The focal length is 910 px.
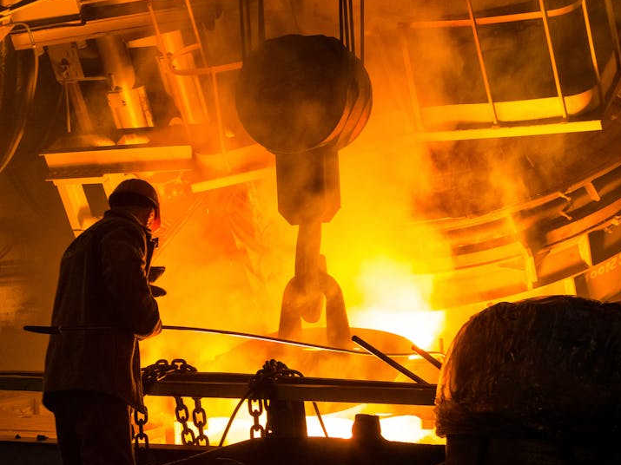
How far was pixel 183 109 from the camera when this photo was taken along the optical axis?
6248 mm

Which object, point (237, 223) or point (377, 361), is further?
point (237, 223)

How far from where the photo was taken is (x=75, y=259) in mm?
3437

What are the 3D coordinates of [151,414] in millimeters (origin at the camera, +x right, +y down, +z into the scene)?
(-1100, 1260, 6285)

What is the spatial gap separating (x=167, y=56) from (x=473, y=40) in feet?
6.66

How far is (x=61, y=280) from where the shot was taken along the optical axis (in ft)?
11.5

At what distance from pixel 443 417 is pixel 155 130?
15.3ft

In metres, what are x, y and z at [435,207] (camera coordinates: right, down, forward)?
(0.80, -0.16, 5.89)

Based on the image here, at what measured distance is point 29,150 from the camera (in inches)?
421

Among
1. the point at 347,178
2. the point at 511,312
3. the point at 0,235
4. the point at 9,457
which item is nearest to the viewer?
the point at 511,312

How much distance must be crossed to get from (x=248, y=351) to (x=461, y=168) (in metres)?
1.88

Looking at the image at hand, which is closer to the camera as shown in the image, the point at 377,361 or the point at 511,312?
the point at 511,312

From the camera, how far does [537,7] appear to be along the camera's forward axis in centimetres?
585

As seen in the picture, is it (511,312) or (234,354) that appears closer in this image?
(511,312)

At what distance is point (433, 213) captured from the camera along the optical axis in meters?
5.88

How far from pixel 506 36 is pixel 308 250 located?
2.84 meters

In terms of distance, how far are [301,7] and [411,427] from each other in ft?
9.14

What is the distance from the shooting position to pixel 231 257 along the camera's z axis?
22.0 feet

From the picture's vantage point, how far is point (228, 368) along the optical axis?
4.98 m

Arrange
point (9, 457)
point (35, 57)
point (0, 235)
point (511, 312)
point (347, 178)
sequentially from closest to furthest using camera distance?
point (511, 312) → point (9, 457) → point (347, 178) → point (35, 57) → point (0, 235)

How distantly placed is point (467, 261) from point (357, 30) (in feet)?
5.39

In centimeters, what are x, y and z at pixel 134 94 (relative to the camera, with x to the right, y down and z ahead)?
(-127, -100, 653)

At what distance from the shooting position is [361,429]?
2.53m
